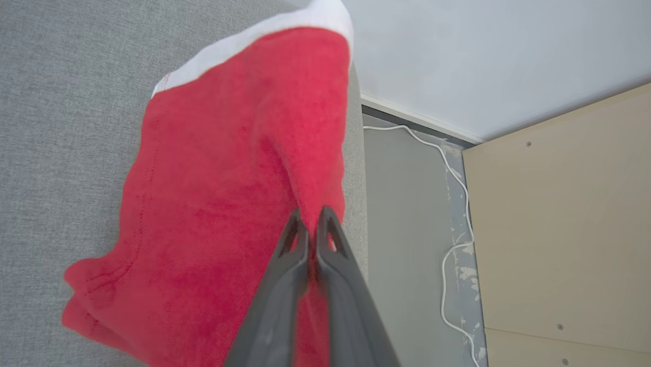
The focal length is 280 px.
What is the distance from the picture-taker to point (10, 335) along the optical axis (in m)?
0.144

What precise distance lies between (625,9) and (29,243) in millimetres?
818

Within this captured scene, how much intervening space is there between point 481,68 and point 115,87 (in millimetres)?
668

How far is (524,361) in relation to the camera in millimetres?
740

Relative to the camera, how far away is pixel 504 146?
0.886 metres

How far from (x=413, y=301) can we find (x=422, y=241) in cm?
16.5

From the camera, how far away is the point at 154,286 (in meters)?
0.152

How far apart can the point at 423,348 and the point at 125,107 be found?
81.4 centimetres

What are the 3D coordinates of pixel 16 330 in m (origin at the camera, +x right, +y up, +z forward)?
(-0.174, -0.083, 0.146)

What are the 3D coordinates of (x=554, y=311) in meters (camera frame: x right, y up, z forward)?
(0.580, -0.324, 0.702)

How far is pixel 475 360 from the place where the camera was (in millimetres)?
791

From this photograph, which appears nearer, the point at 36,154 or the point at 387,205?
the point at 36,154

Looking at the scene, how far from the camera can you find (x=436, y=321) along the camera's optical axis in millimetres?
773

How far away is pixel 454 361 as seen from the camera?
75.9 cm

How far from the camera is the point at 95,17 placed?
206 millimetres

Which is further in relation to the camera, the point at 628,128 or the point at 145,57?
the point at 628,128

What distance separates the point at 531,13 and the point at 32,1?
64.9 centimetres

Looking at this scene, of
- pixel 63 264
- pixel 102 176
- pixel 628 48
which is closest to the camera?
pixel 63 264

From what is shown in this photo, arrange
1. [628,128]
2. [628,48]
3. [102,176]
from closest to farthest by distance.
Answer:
[102,176] < [628,48] < [628,128]

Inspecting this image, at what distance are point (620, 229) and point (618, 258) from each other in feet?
0.215

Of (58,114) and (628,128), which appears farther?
(628,128)

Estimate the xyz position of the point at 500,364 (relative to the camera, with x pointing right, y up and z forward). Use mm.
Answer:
(499, -516, 790)

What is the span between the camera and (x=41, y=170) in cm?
16.6
